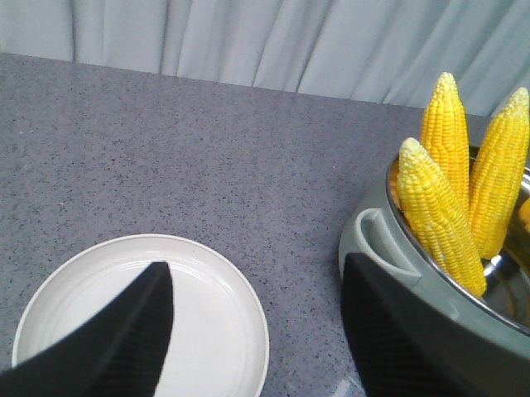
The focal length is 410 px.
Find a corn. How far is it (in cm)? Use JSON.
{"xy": [435, 214], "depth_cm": 33.0}
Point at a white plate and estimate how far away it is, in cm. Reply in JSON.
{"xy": [218, 353], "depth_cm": 35.5}
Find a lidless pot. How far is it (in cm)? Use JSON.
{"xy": [472, 338], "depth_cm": 7.6}
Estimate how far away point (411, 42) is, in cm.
71.9
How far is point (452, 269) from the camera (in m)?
0.353
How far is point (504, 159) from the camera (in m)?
0.414
